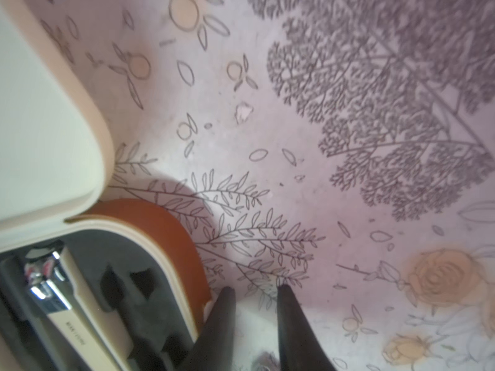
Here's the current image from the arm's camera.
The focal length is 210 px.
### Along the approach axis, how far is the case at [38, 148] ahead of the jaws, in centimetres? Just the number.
1.0

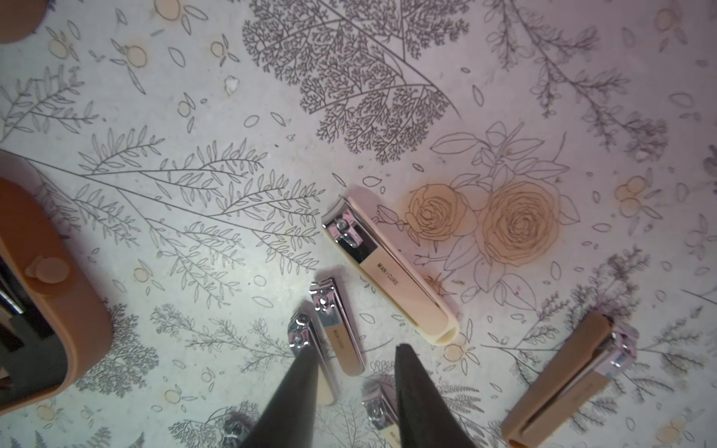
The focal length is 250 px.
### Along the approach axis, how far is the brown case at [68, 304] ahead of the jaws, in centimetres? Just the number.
2.8

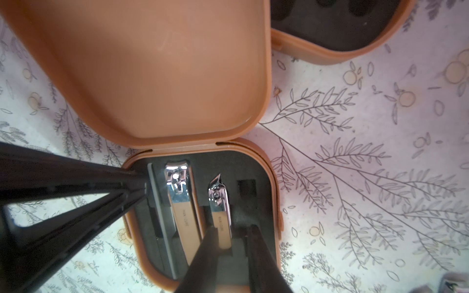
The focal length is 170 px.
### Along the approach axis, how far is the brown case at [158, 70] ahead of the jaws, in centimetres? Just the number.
2.5

